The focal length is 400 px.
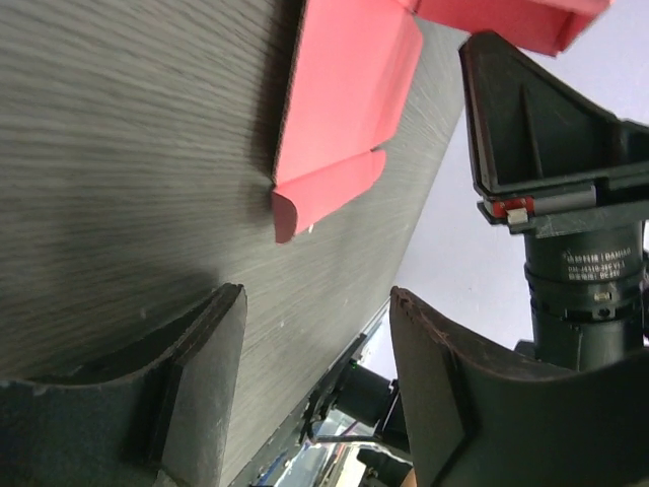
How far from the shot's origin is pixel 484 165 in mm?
201

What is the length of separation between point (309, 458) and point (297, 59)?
0.57m

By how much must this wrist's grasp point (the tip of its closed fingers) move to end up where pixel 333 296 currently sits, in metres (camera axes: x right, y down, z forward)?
(0.010, 0.024, 0.184)

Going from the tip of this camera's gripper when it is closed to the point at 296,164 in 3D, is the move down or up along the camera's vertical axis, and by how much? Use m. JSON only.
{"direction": "up", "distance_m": 0.052}

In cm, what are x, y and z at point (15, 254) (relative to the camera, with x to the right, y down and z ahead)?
(-5.9, 0.2, 7.4)

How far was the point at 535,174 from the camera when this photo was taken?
0.20 meters

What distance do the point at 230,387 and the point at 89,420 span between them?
7.9 cm

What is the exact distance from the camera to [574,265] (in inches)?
8.16

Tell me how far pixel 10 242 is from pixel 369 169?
207 mm

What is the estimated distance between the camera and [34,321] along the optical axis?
0.08 metres

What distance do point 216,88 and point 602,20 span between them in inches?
29.25

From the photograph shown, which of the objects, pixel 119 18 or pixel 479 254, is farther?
pixel 479 254

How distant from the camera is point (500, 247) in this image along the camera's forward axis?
701 millimetres

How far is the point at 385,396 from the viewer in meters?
0.48

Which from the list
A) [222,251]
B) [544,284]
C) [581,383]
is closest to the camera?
[581,383]

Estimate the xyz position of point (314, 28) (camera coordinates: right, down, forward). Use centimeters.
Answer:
(-0.3, -7.1, 13.1)

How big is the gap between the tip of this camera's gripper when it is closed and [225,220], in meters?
0.04

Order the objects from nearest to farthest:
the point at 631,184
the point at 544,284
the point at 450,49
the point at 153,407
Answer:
1. the point at 153,407
2. the point at 631,184
3. the point at 544,284
4. the point at 450,49

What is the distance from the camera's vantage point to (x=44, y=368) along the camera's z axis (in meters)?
0.09

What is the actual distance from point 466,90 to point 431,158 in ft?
1.19

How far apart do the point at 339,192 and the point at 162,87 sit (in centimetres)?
12.6

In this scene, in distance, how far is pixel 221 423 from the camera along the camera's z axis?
11.5 cm

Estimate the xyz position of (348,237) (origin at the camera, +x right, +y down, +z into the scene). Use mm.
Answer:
(17, -6, 301)

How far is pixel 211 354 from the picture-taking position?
4.03 inches

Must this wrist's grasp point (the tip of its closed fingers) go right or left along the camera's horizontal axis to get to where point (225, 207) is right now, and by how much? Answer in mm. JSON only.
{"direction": "left", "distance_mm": 30}

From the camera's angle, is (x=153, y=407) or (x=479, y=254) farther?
(x=479, y=254)
